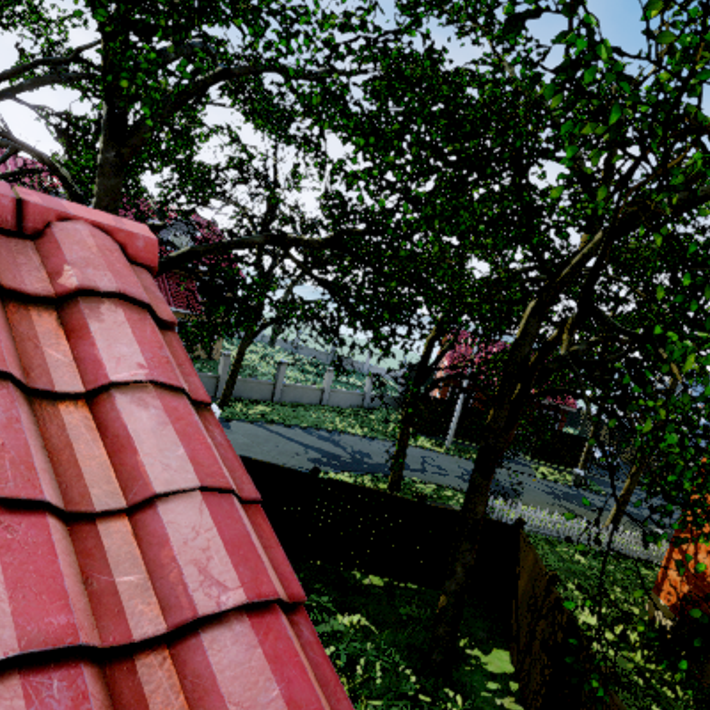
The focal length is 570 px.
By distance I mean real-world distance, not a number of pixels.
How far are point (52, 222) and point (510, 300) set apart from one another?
11162 mm

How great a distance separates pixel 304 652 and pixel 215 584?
0.37 metres

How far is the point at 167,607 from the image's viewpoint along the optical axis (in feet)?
5.20

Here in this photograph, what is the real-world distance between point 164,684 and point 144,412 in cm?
92

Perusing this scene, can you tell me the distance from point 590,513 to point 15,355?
29585 mm

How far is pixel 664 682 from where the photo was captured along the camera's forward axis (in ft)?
40.1

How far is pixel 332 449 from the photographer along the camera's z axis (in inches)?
1093

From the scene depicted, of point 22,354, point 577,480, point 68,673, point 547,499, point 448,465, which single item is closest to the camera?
point 68,673

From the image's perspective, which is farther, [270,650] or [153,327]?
[153,327]

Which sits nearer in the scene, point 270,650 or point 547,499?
point 270,650

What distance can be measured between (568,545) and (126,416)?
886 inches

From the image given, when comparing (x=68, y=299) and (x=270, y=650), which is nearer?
(x=270, y=650)

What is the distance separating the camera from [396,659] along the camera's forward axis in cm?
1114

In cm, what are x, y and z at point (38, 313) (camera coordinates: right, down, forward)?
(-115, -12, 236)

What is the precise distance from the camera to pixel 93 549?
1660mm

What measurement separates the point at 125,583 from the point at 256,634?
39 centimetres

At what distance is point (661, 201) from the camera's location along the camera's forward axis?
464cm

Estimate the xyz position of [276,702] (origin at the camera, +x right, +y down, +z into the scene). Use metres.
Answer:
(-0.21, 0.93, 1.44)

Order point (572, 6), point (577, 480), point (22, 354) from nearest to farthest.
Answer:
point (22, 354), point (572, 6), point (577, 480)

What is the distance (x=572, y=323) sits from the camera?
296 inches

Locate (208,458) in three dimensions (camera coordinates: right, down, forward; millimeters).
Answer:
(-495, 380, 2039)

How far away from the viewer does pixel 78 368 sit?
7.22 ft

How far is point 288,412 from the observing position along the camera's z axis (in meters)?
32.8
